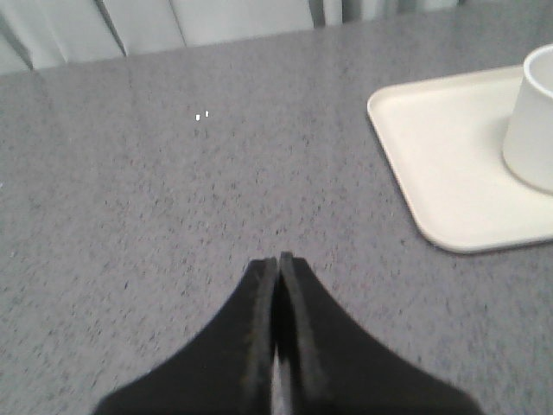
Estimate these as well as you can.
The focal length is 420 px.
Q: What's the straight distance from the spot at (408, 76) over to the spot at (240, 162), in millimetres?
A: Around 236 millimetres.
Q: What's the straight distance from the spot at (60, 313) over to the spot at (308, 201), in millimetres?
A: Around 219 millimetres.
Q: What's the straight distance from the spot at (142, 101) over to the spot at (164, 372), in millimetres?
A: Around 517 millimetres.
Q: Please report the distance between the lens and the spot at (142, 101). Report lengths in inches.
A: Approximately 21.2 inches.
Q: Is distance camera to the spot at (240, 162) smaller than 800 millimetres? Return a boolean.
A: True
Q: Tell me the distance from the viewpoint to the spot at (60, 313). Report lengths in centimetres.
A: 32.8 centimetres.
